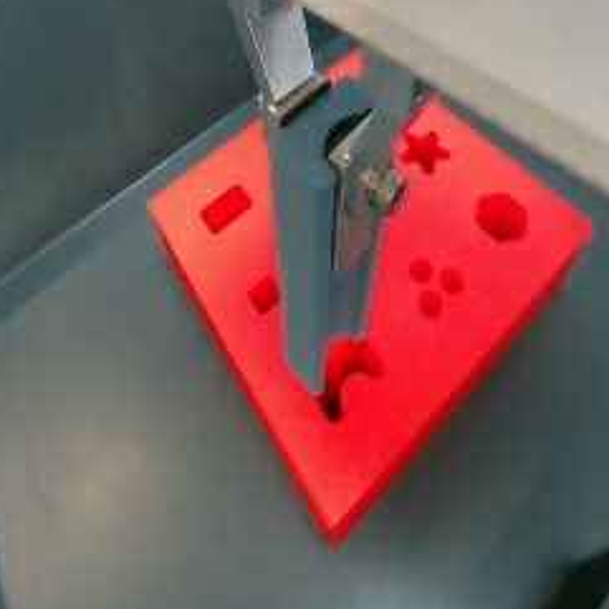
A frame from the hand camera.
line length the surface at x=463, y=77 to the surface at x=496, y=61:
6mm
additional distance the surface at x=534, y=600 beyond the surface at x=496, y=61:
151mm
closer to camera (the surface at x=390, y=365 vs the surface at x=463, y=77):
the surface at x=463, y=77
